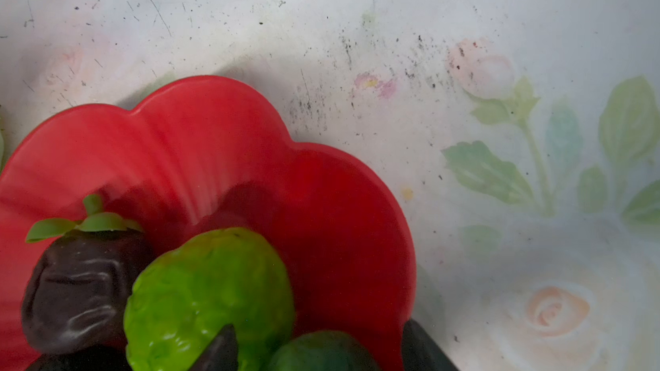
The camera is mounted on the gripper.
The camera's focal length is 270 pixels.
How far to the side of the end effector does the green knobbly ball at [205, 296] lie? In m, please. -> 0.044 left
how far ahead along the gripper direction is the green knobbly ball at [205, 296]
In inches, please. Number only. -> 0.6
